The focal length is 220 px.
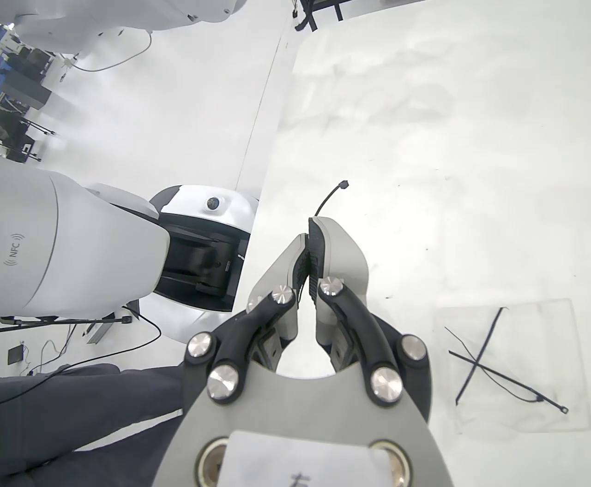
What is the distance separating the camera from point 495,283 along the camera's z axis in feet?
0.63

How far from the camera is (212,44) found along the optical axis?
177.4 cm

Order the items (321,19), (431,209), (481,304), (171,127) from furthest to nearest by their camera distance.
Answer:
(171,127) > (321,19) > (431,209) > (481,304)

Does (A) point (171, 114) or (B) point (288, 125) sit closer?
(B) point (288, 125)

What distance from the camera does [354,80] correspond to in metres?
0.31

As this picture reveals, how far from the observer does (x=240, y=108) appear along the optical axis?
1450mm

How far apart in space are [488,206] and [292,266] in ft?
0.71

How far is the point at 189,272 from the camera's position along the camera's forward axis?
83.2 cm

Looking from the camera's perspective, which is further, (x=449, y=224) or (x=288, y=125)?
(x=288, y=125)

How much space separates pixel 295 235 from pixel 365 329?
8.62 inches

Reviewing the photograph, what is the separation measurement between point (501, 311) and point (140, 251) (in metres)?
0.50

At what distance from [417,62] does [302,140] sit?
178mm

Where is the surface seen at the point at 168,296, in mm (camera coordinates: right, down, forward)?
(-500, 243, 794)

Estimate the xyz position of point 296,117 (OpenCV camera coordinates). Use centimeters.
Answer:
(-0.8, -17.4, 33.2)

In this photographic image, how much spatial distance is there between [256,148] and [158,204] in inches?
26.59

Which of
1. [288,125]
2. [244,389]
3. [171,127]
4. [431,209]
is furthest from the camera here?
[171,127]

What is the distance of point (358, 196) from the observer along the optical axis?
0.26m

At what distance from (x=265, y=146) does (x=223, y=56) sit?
1064 millimetres

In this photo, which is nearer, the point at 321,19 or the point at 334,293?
the point at 334,293

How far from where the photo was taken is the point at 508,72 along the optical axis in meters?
0.23

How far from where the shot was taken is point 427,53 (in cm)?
27.6

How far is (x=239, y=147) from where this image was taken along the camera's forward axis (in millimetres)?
1361

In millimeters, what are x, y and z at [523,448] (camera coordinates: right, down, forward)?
(180, 178, 152)
